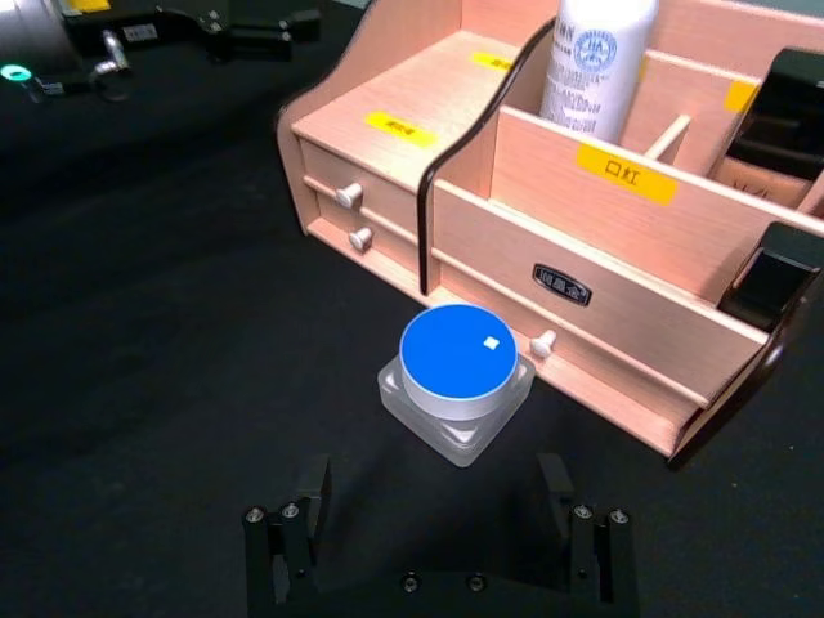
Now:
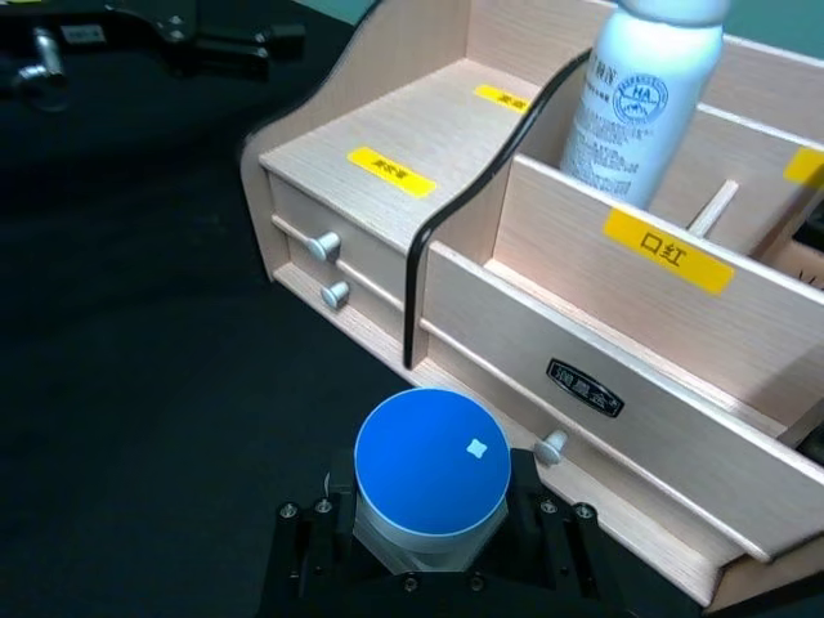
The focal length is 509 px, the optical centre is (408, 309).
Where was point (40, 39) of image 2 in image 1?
[108, 39]
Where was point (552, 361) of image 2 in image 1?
[536, 265]
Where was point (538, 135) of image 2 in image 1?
[520, 89]
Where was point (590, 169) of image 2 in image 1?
[562, 112]
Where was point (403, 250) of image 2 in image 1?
[413, 189]
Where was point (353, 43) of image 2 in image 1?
[363, 23]
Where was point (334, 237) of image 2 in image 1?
[357, 187]
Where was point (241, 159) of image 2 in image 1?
[277, 128]
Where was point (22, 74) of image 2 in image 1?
[97, 69]
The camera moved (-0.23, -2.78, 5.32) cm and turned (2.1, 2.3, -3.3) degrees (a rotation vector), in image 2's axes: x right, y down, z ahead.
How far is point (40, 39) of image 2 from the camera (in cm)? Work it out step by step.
In image 1: (108, 39)
Lens distortion: small
Without the rotation = (108, 39) rotated by (-2.1, -2.3, 3.3) degrees = (102, 39)
Disparity in x = 102 - 40 = 62 px
Pixels from centre = 102 - 408 = -306 px
Depth = (focal length * move right - pixels from centre * move ahead) / disparity = (509 * (-0.23) - (-306) * 5.32) / 62 = (-117.07 - (-1627.92)) / 62 = 1510.85 / 62 = 24.4 cm
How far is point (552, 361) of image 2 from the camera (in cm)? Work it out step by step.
In image 1: (536, 265)
Lens distortion: small
Without the rotation = (536, 265) rotated by (-2.1, -2.3, 3.3) degrees = (516, 291)
Disparity in y = 291 - 361 = -70 px
Pixels from centre = 291 - 309 = -18 px
Depth = (focal length * move down - pixels from centre * move ahead) / disparity = (509 * (-2.78) - (-18) * 5.32) / (-70) = (-1415.02 - (-95.76)) / (-70) = -1319.26 / (-70) = 18.8 cm
